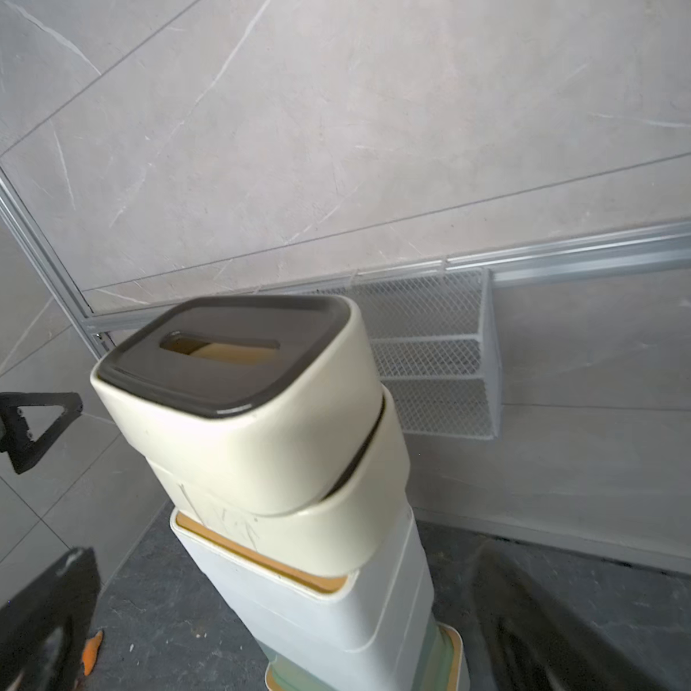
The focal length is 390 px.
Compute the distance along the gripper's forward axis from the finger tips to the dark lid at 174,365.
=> 150 millimetres.
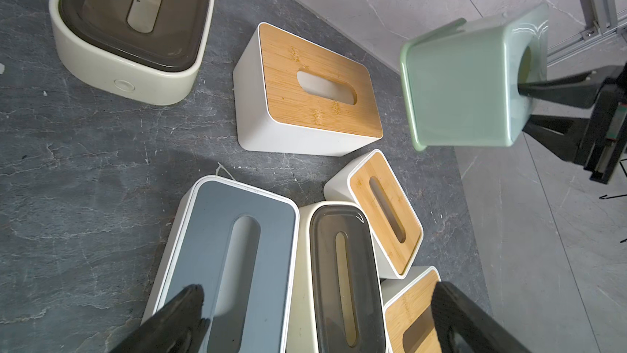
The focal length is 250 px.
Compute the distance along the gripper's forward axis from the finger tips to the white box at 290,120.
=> 219 millimetres.
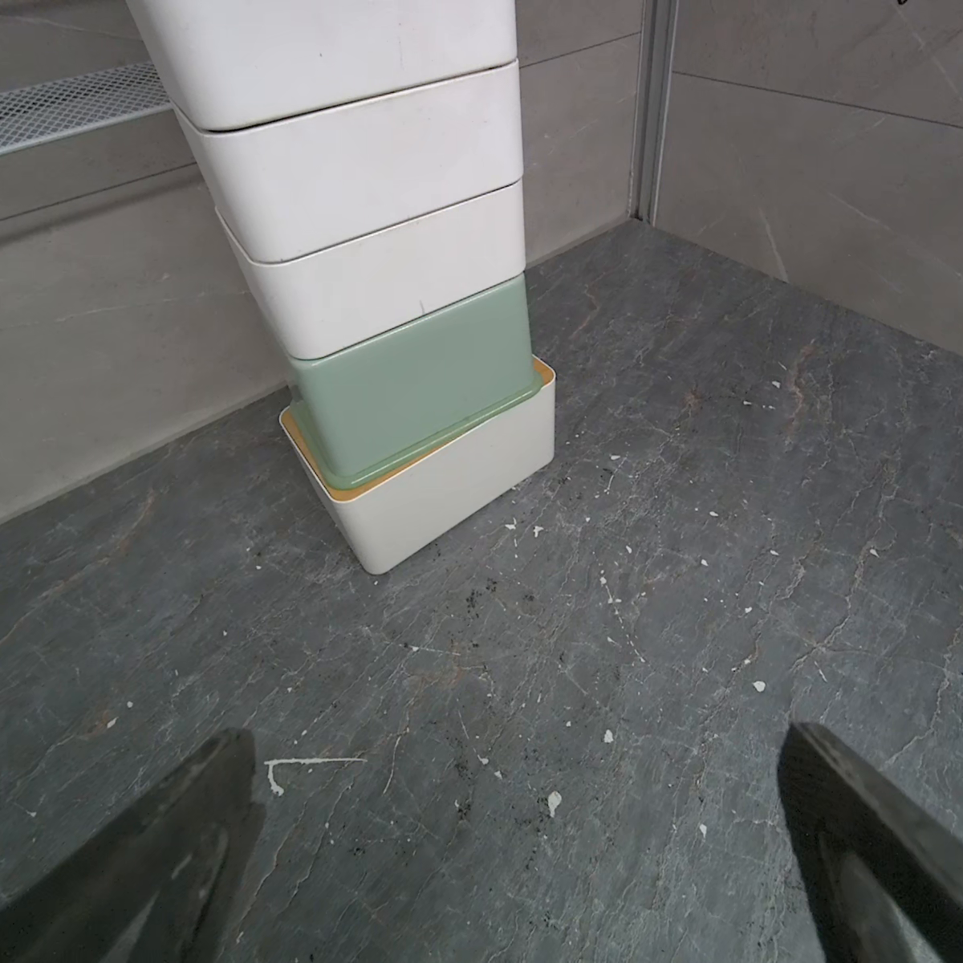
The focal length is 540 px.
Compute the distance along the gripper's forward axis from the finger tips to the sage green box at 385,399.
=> 288 millimetres.
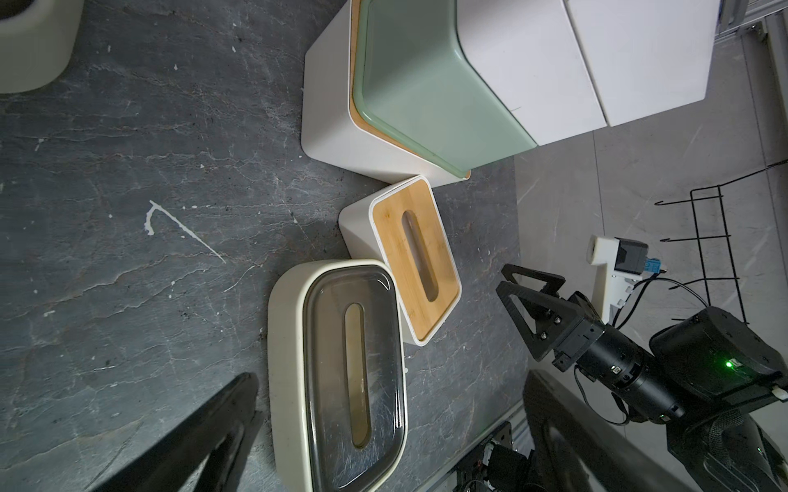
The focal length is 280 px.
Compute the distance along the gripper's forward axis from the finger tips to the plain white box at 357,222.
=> 219 millimetres.
